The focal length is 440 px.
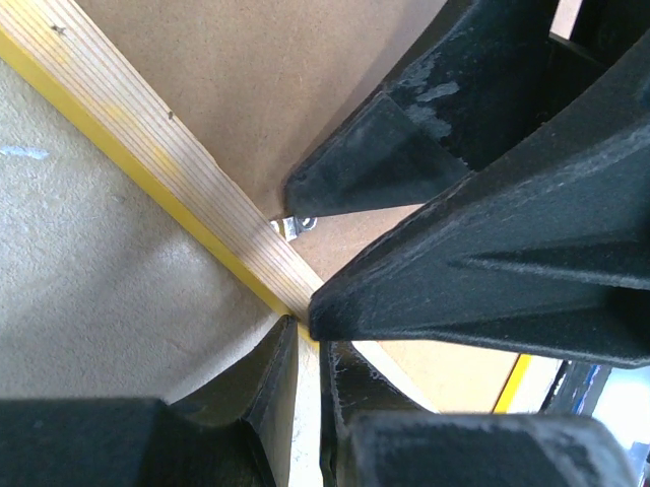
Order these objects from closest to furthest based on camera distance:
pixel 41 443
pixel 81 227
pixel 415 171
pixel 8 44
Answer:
pixel 41 443
pixel 8 44
pixel 81 227
pixel 415 171

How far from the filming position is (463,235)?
0.084 meters

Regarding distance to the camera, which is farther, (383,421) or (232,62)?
(232,62)

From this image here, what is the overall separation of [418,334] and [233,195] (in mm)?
61

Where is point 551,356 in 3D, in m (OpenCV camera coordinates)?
(0.053, 0.026, 0.100)

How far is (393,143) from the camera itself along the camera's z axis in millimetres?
132

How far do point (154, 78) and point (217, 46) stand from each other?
0.021 metres

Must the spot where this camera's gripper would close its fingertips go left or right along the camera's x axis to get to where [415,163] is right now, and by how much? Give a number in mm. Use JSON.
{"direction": "right", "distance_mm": 34}

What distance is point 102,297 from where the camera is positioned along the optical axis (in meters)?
0.119

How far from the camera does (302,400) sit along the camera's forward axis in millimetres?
125

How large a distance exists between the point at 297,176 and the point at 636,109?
8.9 cm

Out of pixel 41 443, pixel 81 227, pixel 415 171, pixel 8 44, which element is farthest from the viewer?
pixel 415 171

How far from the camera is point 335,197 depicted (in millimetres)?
141

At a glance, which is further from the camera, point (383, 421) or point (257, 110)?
point (257, 110)

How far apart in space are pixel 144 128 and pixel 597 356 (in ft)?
0.384

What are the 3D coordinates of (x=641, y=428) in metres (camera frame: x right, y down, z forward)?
(0.489, 0.286, 0.655)

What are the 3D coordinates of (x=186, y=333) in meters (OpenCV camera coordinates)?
(-0.044, 0.028, 0.137)

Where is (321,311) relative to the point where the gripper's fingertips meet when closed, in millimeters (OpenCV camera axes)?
(4, -12, -53)

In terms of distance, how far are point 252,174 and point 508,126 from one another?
0.081 meters

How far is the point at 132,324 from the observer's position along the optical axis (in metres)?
0.126

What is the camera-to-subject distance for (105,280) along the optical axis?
119mm

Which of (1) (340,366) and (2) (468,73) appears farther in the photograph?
(2) (468,73)

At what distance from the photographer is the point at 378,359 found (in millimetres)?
185

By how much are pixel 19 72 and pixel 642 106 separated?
0.401 feet

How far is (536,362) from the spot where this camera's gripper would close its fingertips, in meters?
0.264

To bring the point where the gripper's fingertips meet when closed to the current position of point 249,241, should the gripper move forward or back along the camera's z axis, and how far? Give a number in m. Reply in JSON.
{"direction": "back", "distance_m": 0.022}

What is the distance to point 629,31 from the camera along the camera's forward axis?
102 millimetres
